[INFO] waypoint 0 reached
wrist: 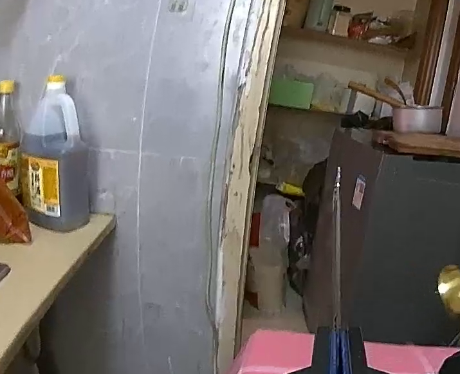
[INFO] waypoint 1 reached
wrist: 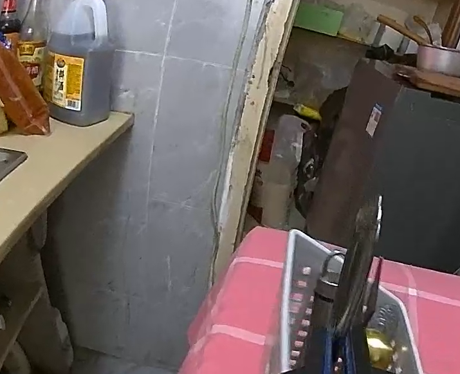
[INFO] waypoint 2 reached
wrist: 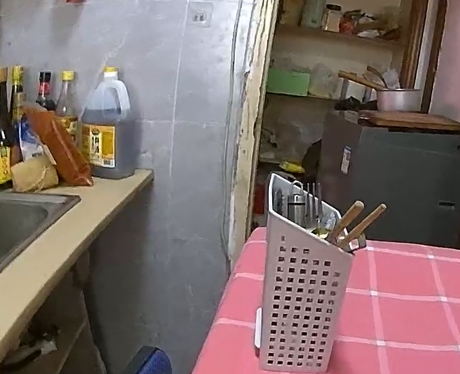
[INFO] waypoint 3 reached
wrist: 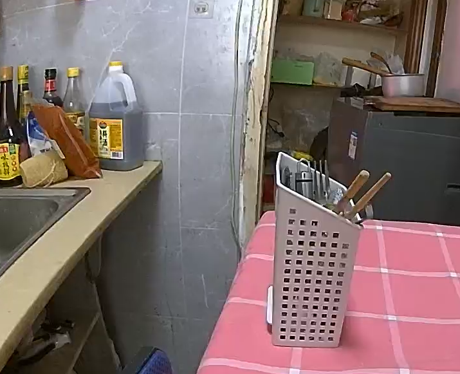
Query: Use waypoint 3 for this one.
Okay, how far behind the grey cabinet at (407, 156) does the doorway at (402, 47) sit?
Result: 29.0 in.
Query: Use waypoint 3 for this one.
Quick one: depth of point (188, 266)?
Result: 43.0 in.
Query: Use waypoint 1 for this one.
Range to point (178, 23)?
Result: 26.5 in.
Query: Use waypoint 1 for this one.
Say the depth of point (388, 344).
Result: 7.7 in.
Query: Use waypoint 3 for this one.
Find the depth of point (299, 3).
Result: 80.4 in.
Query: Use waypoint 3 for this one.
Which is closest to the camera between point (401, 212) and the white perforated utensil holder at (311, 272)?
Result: The white perforated utensil holder at (311, 272).
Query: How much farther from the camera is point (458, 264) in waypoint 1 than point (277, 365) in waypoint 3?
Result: 35.6 in.
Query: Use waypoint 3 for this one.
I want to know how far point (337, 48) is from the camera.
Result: 84.0 in.
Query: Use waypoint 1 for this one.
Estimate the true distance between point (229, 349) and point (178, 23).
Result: 22.2 in.
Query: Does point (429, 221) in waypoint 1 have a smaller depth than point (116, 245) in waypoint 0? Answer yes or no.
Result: No.
